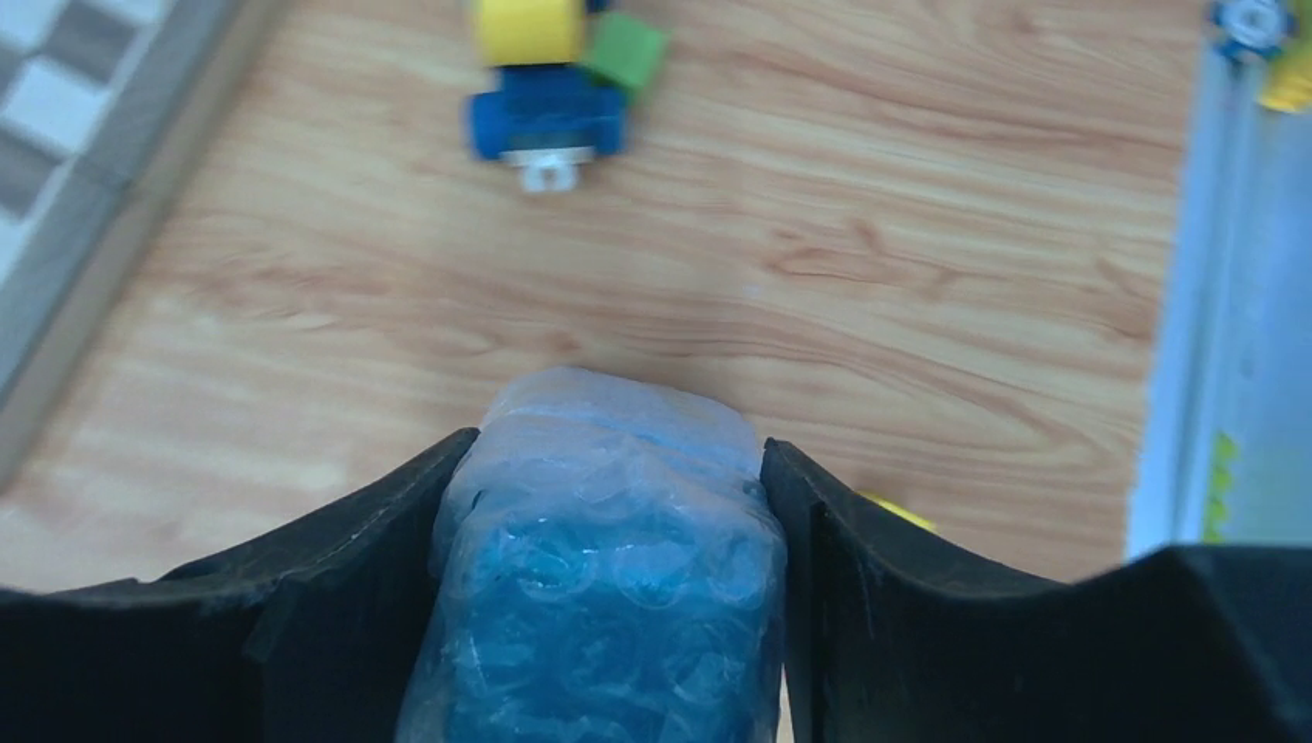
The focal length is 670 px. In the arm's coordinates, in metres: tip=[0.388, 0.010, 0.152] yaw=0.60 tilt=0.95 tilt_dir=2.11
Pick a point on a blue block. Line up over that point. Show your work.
Blue block: at (548, 112)
Where the gripper would land: (623, 447)
Gap right in the image ≈ -0.024 m
Gap up in the image ≈ 0.118 m
Image right, in the arm's axes = (cos(yaw), sin(yaw)) = (cos(0.60), sin(0.60)) = (0.825, 0.565)
Image up, in the arm's axes = (-sin(yaw), cos(yaw)) = (-0.565, 0.825)
Move = gap right * image right + gap up * image up = -0.024 * (0.825, 0.565) + 0.118 * (-0.565, 0.825) = (-0.086, 0.084) m
Target = tip + move = (0.388, 0.010) + (-0.086, 0.084) = (0.302, 0.094) m
Distance to move = sqrt((-0.086)^2 + 0.084^2) = 0.120 m
Lined up already (within 0.02 m)? 0.120 >= 0.02, so no
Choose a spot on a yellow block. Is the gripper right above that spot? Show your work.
Yellow block: at (526, 30)
Where the gripper would land: (623, 447)
Gap right in the image ≈ -0.029 m
Gap up in the image ≈ 0.129 m
Image right, in the arm's axes = (cos(yaw), sin(yaw)) = (cos(0.60), sin(0.60)) = (0.825, 0.565)
Image up, in the arm's axes = (-sin(yaw), cos(yaw)) = (-0.565, 0.825)
Move = gap right * image right + gap up * image up = -0.029 * (0.825, 0.565) + 0.129 * (-0.565, 0.825) = (-0.097, 0.090) m
Target = tip + move = (0.388, 0.010) + (-0.097, 0.090) = (0.291, 0.100) m
Distance to move = sqrt((-0.097)^2 + 0.090^2) = 0.132 m
Lined up (within 0.02 m)? 0.132 >= 0.02, so no
